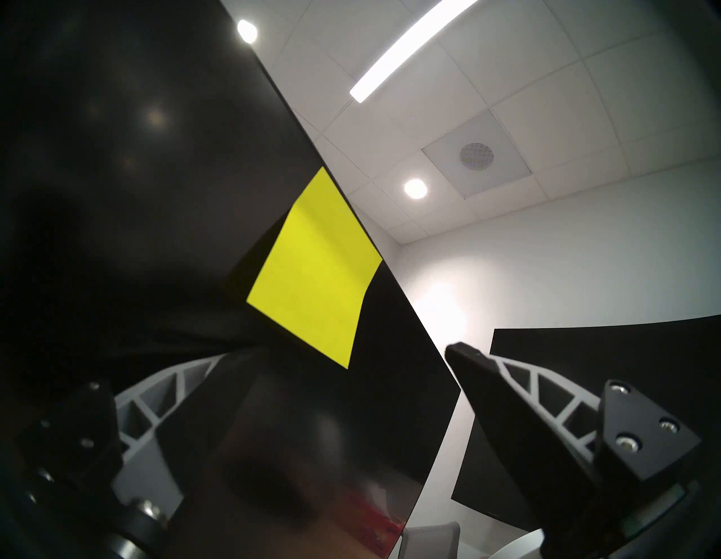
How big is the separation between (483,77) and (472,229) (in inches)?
51.58

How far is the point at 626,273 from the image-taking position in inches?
48.03

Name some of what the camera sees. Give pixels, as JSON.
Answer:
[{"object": "note", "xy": [312, 273]}]

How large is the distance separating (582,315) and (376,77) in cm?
179.2

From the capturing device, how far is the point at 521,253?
1877 millimetres

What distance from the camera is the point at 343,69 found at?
5.639ft

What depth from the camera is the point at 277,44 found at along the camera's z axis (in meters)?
1.690

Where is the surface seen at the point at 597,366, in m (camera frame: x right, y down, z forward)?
(1.057, 0.391, 1.046)

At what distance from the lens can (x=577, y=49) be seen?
1018 mm

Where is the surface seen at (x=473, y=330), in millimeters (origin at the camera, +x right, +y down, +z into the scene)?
(787, 358, 1828)

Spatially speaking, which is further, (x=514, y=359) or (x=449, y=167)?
(x=449, y=167)

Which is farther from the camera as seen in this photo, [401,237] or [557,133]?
[401,237]

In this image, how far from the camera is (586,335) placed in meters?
1.156

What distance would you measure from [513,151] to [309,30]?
1578 mm

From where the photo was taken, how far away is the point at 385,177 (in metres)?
2.475

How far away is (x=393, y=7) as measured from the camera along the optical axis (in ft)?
4.123

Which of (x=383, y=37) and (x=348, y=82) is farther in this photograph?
(x=348, y=82)

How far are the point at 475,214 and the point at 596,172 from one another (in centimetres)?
100.8
